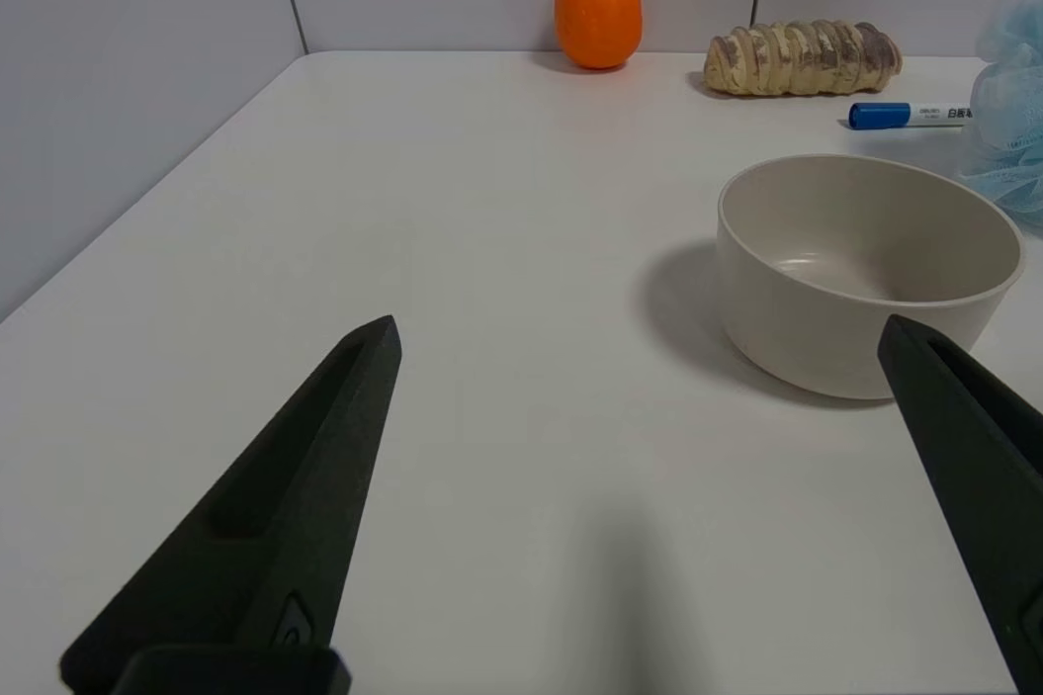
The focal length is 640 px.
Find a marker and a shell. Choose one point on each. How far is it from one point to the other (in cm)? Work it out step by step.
Marker: at (873, 115), depth ≈ 45.1 cm
Shell: at (799, 57), depth ≈ 49.1 cm
Difference in the image plane ≈ 7.1 cm
Depth difference = 49.1 − 45.1 = 4.0 cm
Total distance = √(difference in the image plane² + depth difference²) = √(7.1² + 4.0²) = 8.1 cm
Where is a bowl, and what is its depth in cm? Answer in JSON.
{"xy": [860, 240], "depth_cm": 30.0}
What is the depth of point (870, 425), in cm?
24.2
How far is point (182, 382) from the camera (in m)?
0.27
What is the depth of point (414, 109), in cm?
49.4
